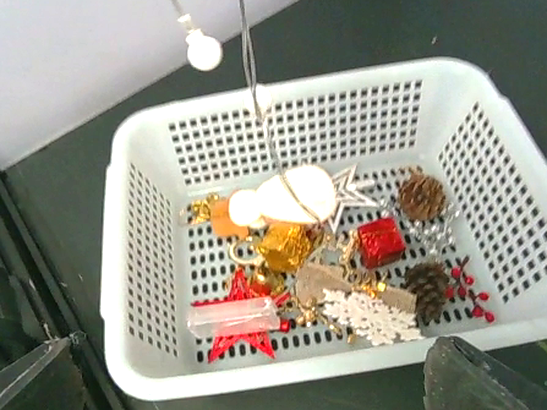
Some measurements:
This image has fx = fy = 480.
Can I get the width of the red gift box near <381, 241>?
3.9 centimetres

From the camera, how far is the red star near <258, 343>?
41.8 centimetres

